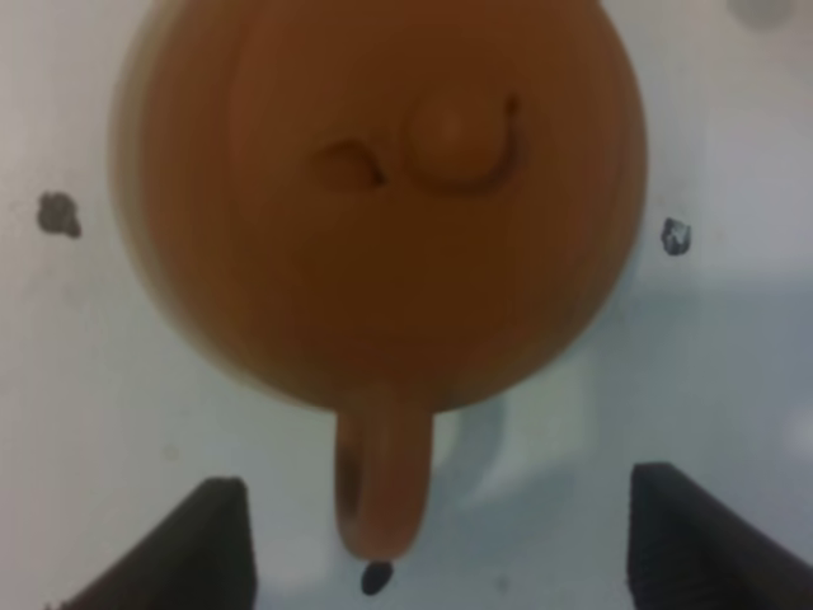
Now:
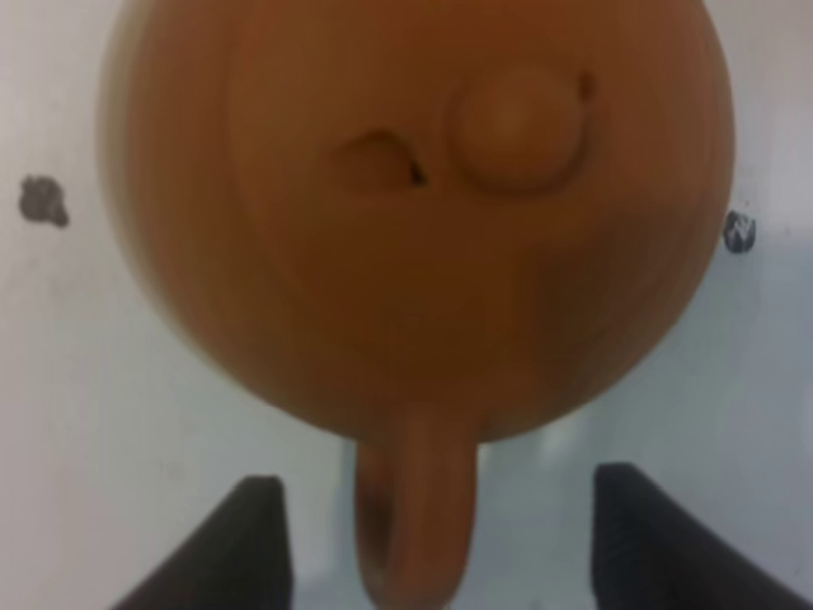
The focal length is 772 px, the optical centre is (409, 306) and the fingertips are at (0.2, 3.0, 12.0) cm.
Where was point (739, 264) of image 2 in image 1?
[677, 266]
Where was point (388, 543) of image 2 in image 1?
[358, 496]
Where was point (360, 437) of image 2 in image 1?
[339, 408]
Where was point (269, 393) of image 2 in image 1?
[261, 370]
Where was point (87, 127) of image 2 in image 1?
[97, 149]
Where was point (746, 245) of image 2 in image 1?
[682, 249]
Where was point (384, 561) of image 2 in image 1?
[354, 512]
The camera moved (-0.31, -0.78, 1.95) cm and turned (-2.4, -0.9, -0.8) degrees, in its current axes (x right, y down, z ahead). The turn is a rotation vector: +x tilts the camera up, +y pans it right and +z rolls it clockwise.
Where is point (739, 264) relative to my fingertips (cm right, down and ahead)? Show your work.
Match in image 1: (677, 266)
Lens distortion: small
Without the rotation = (677, 266) rotated by (2.4, 0.9, 0.8) degrees = (692, 237)
Shift in x = 692 - 739 = -47 px
Pixels from centre = 692 - 409 = 283 px
Depth = (focal length × move right - pixels from centre × move ahead) / shift = (772 × (-0.31) - 283 × 1.95) / (-47) = (-239.32 - 551.85) / (-47) = -791.17 / (-47) = 16.8 cm
Right of the camera = (x - centre x) × depth / focal length = (739 - 409) × 16.8 / 772 = 7.2 cm
Down from the camera = (y - centre y) × depth / focal length = (264 - 306) × 16.8 / 772 = -0.9 cm
From the fingertips = (right, down, depth) - fingertips = (7.2, -0.9, 16.8) - (0.2, 3.0, 12.0) = (7.0, -3.9, 4.8) cm
Between the fingers? no
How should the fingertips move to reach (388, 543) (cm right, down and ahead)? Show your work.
Match in image 1: (358, 496)
Lens distortion: small
Without the rotation = (358, 496) rotated by (2.4, 0.9, 0.8) degrees = (368, 461)
Shift in y = 461 - 543 = -82 px
Pixels from centre = 461 - 306 = 155 px
Depth = (focal length × move down - pixels from centre × move ahead) / shift = (772 × (-0.78) - 155 × 1.95) / (-82) = (-602.16 - 302.25) / (-82) = -904.41 / (-82) = 11.0 cm
Right of the camera = (x - centre x) × depth / focal length = (388 - 409) × 11.0 / 772 = -0.3 cm
Down from the camera = (y - centre y) × depth / focal length = (543 - 306) × 11.0 / 772 = 3.4 cm
From the fingertips = (right, down, depth) - fingertips = (-0.3, 3.4, 11.0) - (0.2, 3.0, 12.0) = (-0.5, 0.4, -1.0) cm
Between the fingers? yes
